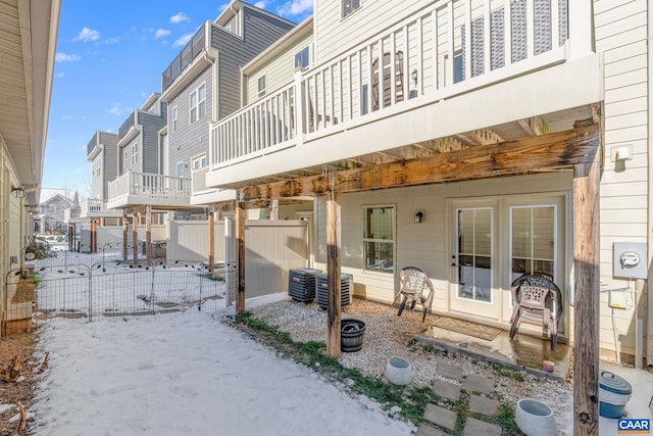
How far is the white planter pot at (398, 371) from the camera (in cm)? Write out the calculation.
Edges: (398, 356), (398, 385)
Actual size ≈ 31.3 cm
Size in pixels = 385 - 356 = 29 px
Focal length ≈ 330 px
Distance = focal length * actual size / size in pixels = 330 * 31.3 / 29 = 356.2 cm
